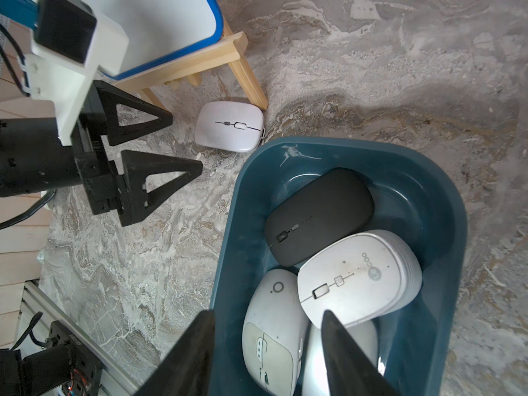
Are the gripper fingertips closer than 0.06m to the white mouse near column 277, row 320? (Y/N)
N

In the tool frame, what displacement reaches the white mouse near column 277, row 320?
right: 0.008m / down: 0.100m / forward: 0.072m

